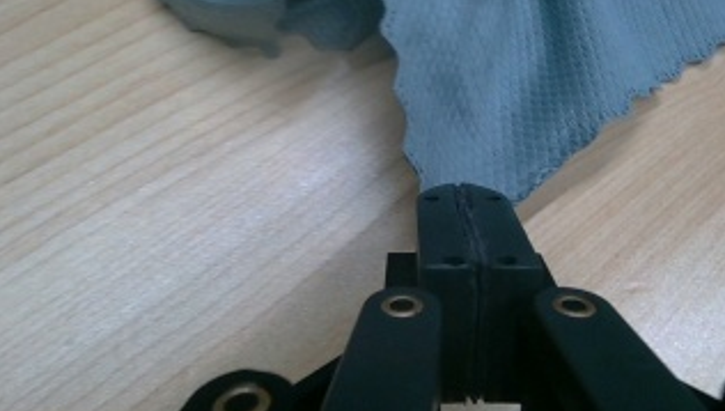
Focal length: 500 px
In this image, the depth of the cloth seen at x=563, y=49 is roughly 13.1 cm.
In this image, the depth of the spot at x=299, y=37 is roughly 14.9 cm.
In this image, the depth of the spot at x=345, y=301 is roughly 12.0 cm.
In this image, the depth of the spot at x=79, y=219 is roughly 12.7 cm.
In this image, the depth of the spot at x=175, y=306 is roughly 11.9 cm.
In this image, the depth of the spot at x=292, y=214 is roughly 12.8 cm.
